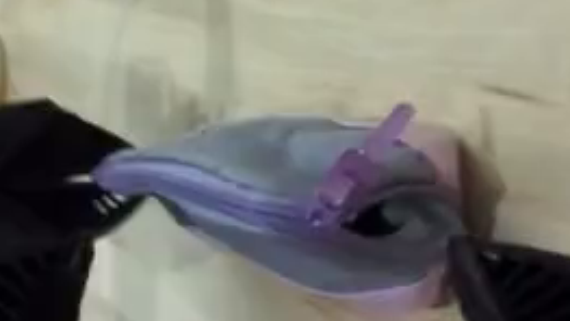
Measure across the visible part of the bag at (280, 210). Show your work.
Actual span ≈ 7.1 cm
Endpoints: (272, 117), (287, 279)
Span in pixels = √((287 − 272)² + (279 − 117)²) = 163 px
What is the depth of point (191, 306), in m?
0.534
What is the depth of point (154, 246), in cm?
57.5
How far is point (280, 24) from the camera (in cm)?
46.0
